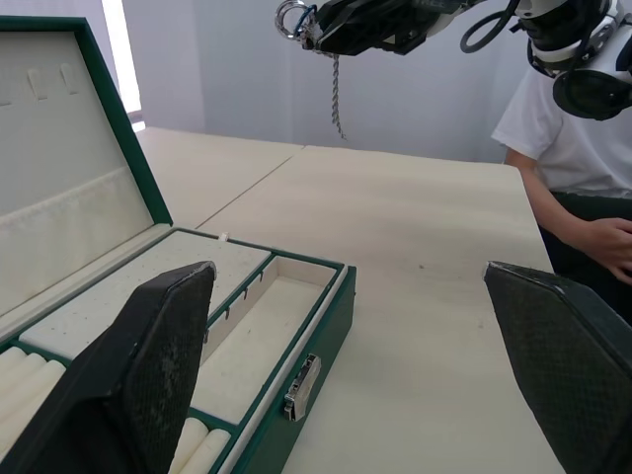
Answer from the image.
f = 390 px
Query: Let me check the distance from the white shirt at [553, 129] to pixel [203, 242].
Result: 78.2 cm
Query: distance camera pixel [332, 299]
Result: 25.2 cm
Query: how far away is pixel [116, 193] from the camera in this shot
Result: 31.2 cm
Query: How far is pixel [116, 193] away from pixel [21, 233]?
Result: 7.7 cm
